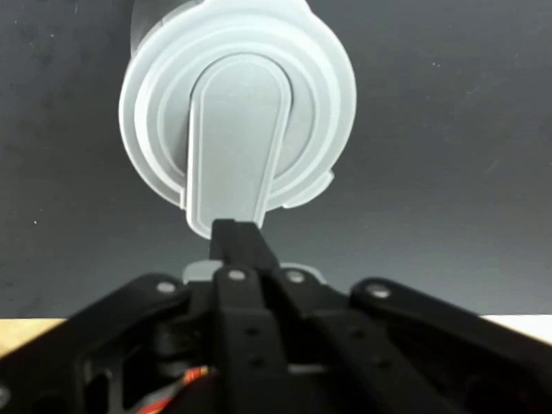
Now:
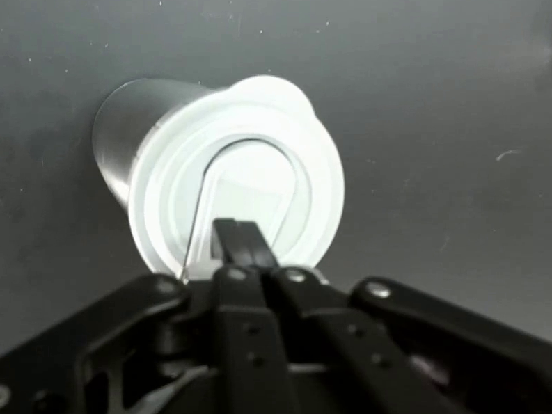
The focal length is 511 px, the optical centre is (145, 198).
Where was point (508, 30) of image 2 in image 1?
out of view
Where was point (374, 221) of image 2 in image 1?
[418, 130]
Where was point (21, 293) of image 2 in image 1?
[43, 139]
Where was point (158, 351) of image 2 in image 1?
on the gripper
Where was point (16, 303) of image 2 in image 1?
[38, 147]
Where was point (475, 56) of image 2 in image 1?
out of view
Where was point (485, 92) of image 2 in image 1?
out of view
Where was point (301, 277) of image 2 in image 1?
on the gripper
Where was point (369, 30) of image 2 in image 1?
out of view
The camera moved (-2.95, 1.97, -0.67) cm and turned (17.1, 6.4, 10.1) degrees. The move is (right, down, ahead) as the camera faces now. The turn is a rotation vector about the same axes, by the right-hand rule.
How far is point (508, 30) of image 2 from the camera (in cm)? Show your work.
Same point in image 1: out of view, so can't triangulate
Estimated depth ≈ 46.0 cm
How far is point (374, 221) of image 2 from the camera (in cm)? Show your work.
Same point in image 1: (418, 130)
Lens distortion: small
Corrected for the turn = (418, 130) rotated by (-17.1, -6.4, -10.1) degrees = (345, 243)
Shift in x = 345 − 374 = -29 px
Pixels from centre = 345 − 145 = 200 px
Depth = (focal length × move right − pixels from centre × move ahead) / shift = (511 × (-2.95) − 200 × (-0.67)) / (-29) = (-1507.45 − (-134)) / (-29) = -1373.45 / (-29) = 47.4 cm
